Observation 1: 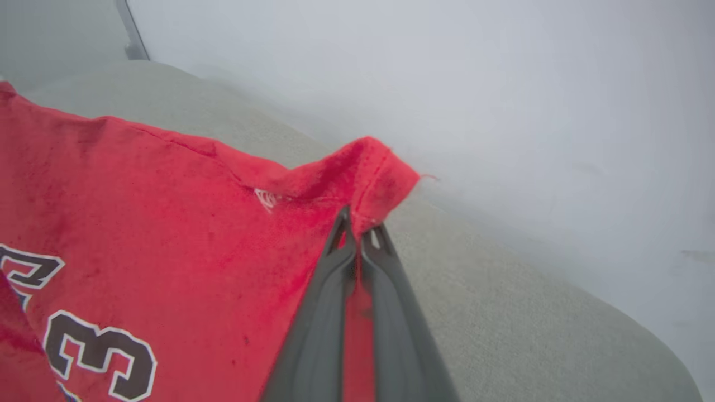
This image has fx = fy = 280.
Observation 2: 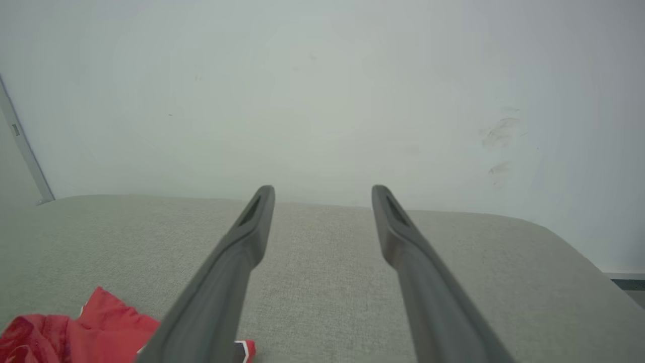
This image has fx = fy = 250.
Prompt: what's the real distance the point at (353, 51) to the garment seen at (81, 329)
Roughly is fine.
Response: about 620 mm

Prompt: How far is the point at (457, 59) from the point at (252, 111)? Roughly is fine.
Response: about 494 mm

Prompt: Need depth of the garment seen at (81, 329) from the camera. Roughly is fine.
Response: about 213 mm

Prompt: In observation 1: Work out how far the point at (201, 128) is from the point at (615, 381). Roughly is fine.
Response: about 628 mm

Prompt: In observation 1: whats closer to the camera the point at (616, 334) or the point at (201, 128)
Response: the point at (616, 334)

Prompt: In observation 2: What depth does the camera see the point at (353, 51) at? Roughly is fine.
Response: about 551 mm

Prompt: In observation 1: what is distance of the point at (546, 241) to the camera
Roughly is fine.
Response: about 505 mm

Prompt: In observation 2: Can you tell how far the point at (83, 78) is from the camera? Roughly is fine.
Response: about 688 mm

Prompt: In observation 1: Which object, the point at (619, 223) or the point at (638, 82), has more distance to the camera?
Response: the point at (619, 223)

